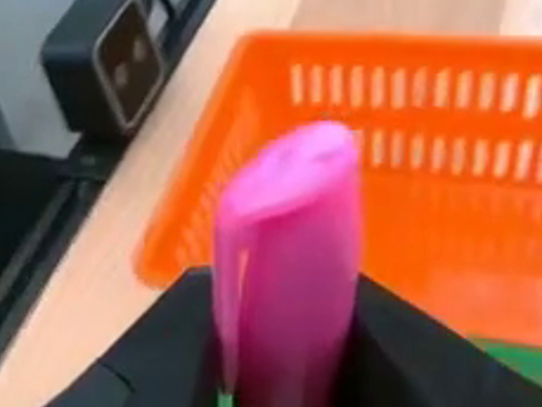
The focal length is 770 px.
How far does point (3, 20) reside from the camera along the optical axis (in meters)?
1.915

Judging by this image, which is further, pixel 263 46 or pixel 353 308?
pixel 263 46

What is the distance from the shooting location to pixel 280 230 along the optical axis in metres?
0.078

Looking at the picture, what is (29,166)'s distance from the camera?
0.553 metres

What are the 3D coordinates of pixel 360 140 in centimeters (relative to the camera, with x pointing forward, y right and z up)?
(27.6, 3.1, 2.3)

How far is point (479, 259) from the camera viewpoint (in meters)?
0.256

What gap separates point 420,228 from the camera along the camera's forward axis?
0.267 m

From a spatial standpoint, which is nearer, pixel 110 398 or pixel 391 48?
pixel 110 398

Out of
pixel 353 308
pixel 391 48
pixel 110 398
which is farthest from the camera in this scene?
pixel 391 48

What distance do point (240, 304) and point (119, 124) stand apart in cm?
22.9

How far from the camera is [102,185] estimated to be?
30.1cm

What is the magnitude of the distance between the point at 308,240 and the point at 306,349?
0.014 m

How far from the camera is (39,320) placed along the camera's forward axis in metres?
0.259

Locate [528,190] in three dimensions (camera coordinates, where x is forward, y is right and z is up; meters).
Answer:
(0.271, 0.086, 0.005)

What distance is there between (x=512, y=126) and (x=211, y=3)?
18.2cm

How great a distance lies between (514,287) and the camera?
248 mm

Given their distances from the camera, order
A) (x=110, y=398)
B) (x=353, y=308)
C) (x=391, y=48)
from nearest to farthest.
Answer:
(x=110, y=398), (x=353, y=308), (x=391, y=48)

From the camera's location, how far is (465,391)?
71 mm

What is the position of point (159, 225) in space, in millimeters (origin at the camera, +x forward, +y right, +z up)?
(207, -31, -6)

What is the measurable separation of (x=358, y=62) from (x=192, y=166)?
0.243ft

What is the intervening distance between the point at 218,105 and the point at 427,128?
0.075 metres

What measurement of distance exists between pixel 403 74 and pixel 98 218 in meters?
0.124
